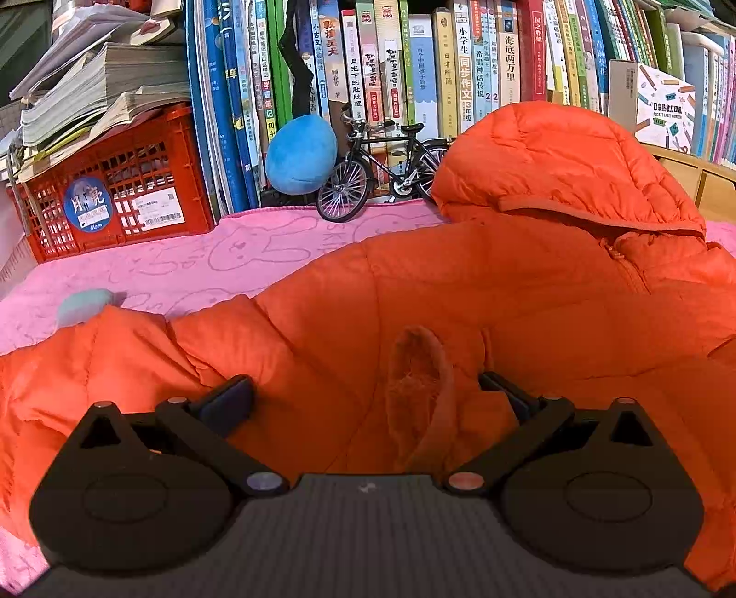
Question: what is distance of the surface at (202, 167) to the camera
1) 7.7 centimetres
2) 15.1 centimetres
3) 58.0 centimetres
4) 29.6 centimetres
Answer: 4)

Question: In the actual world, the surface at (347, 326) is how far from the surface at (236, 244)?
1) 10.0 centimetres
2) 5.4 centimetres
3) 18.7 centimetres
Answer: 3)

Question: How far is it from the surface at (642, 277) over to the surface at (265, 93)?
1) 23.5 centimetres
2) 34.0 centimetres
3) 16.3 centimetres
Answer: 2)

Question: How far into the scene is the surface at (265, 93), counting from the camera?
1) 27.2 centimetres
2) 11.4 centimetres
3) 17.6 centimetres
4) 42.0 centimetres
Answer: 1)

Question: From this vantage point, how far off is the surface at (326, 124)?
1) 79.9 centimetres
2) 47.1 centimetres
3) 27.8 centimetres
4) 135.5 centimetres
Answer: 3)

